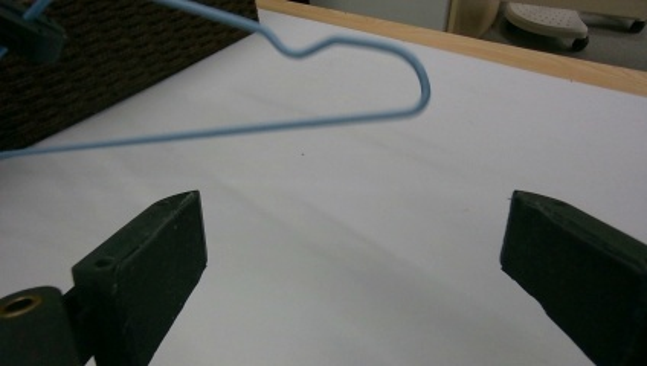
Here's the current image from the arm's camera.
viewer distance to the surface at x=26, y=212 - 28.7 centimeters
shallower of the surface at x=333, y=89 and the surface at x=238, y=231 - the surface at x=238, y=231
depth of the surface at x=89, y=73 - 36.7 centimeters
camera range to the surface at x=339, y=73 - 39.7 centimeters
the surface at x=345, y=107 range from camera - 34.8 centimeters
